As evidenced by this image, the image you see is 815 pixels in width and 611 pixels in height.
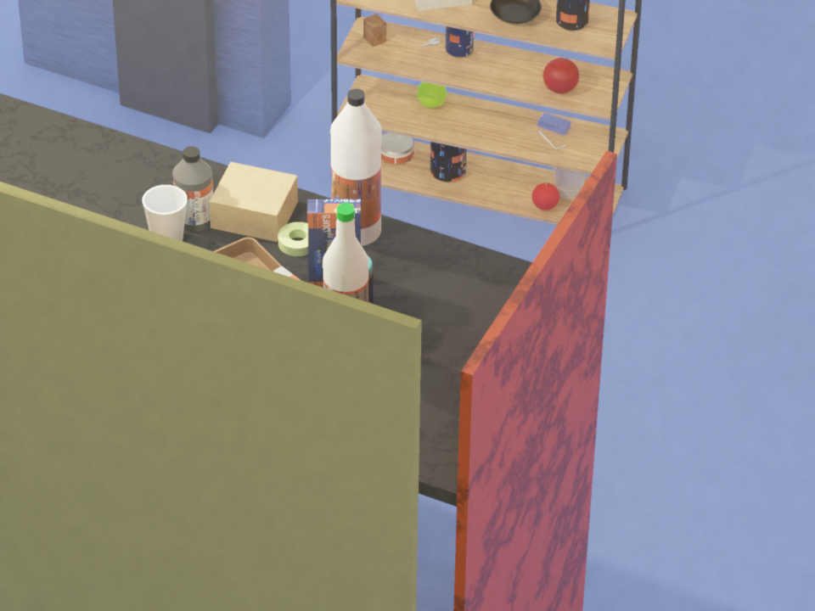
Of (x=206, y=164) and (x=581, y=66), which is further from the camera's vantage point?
(x=581, y=66)

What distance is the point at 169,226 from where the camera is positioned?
5188 millimetres

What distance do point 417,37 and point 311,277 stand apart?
1562mm

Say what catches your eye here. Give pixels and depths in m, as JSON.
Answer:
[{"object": "bottle", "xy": [358, 162], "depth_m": 5.118}]

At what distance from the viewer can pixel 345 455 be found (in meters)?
4.505

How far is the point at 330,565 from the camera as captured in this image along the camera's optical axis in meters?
4.693

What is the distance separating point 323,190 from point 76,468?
201.0 cm

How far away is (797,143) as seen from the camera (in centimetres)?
687.1

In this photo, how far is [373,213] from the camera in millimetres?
5214

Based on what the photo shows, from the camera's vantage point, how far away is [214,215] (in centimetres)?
525.8

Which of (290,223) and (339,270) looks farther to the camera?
(290,223)

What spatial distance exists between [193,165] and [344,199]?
30.0 cm

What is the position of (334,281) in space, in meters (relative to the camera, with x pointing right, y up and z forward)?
(-0.123, 0.040, 4.932)

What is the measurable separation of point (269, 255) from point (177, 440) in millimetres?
609

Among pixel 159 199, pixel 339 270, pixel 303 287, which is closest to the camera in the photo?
pixel 303 287

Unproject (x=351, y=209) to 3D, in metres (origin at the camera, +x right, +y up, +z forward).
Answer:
(-0.092, 0.159, 4.865)

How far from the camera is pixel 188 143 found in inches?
269.69

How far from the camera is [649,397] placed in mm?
6252
